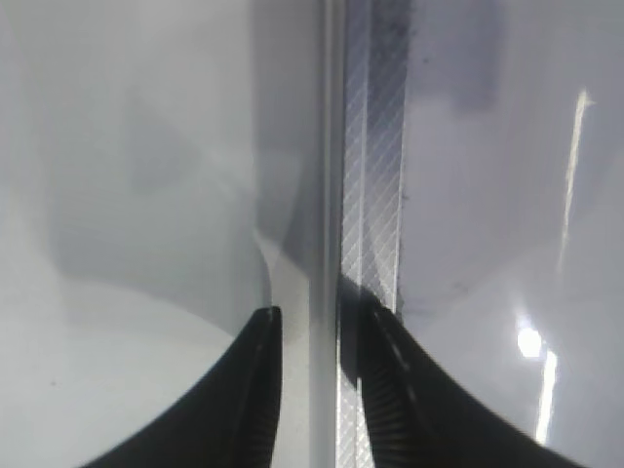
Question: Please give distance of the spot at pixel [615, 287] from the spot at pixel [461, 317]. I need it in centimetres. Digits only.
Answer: 4.4

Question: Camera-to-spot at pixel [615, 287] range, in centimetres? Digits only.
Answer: 12.9

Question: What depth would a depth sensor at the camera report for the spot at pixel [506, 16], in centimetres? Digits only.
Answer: 10.2

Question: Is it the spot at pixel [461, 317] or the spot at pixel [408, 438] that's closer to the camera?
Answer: spot at pixel [408, 438]

